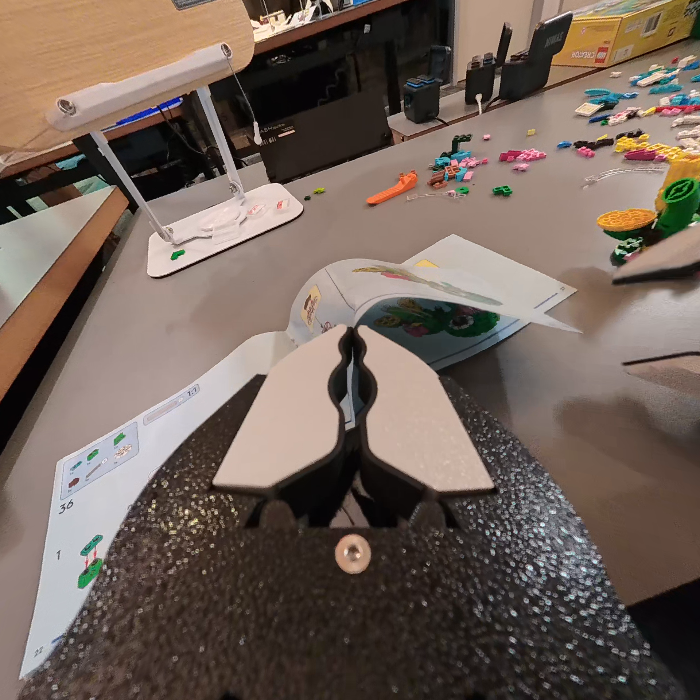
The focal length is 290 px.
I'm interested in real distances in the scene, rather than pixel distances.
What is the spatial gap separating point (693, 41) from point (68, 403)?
3.400ft

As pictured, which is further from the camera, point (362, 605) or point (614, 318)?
point (614, 318)

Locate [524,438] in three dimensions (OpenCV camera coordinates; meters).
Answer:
(0.096, 0.049, 0.161)

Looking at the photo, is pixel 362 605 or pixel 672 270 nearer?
pixel 362 605

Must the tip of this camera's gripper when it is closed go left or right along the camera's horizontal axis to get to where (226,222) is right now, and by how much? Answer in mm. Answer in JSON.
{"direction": "left", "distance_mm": 175}

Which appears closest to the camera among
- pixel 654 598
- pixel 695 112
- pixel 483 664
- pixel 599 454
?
pixel 483 664

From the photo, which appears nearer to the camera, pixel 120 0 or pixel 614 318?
pixel 614 318

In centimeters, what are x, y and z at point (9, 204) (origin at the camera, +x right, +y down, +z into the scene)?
(-173.6, -74.0, 149.6)

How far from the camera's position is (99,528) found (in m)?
0.179

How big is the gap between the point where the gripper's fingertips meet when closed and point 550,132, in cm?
46.7

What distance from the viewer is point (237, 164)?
1750 mm

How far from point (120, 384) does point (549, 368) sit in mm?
340

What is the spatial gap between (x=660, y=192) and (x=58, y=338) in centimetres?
59.5

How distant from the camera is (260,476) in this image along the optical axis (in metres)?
0.065

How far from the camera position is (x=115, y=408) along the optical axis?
9.59 inches

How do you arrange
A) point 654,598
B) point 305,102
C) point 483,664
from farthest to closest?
point 305,102 > point 654,598 > point 483,664

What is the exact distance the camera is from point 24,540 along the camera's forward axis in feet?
0.611

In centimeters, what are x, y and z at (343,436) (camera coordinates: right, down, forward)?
(-0.2, 2.2, 7.6)

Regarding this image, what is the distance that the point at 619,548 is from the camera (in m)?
0.125

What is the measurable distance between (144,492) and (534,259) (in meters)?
0.293

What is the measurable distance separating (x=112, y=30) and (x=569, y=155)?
0.502m

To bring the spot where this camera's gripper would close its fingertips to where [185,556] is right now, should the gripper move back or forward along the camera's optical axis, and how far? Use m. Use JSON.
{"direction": "back", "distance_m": 0.092}

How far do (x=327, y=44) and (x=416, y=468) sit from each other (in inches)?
75.22

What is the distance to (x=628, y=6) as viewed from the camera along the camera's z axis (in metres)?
0.493

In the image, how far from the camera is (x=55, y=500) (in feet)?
0.655

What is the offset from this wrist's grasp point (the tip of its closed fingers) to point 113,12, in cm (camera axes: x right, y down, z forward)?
(-23.0, -31.8, 14.1)

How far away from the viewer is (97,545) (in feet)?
0.567
